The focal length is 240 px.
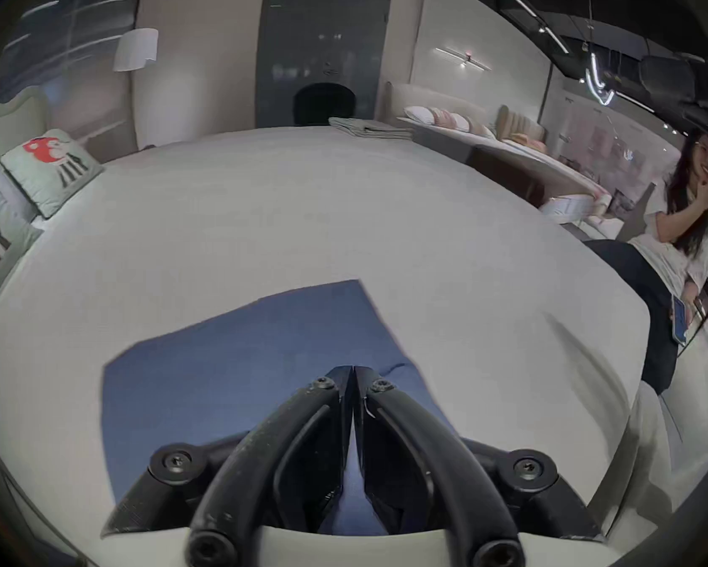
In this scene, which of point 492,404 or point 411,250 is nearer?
point 492,404

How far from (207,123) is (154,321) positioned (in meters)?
2.698

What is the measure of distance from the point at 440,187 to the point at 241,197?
41.6cm

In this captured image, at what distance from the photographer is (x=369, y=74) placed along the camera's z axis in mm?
2094

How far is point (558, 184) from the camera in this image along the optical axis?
1.232 metres

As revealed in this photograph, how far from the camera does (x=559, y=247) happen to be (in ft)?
1.237

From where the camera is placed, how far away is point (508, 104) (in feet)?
9.256

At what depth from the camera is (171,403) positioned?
0.127m

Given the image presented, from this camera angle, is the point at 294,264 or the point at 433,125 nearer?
the point at 294,264

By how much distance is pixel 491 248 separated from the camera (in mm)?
324

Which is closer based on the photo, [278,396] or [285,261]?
[278,396]

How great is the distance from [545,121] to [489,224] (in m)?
5.942

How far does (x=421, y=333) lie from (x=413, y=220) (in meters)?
0.209

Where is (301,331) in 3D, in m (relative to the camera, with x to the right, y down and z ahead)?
(-0.043, 0.039, 0.191)

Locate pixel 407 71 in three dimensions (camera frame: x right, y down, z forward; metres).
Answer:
(0.664, -2.646, 2.167)

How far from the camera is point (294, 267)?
24.7cm

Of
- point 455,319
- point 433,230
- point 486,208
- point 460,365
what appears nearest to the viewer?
point 460,365

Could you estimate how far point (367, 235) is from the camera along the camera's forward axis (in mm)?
305

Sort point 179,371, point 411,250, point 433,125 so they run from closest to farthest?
point 179,371
point 411,250
point 433,125

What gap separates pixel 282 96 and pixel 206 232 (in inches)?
103.38

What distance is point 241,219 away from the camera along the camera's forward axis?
30.7 cm

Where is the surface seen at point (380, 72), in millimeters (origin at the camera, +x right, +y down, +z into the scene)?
(305, -2507, 2099)

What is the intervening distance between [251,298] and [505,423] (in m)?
0.241
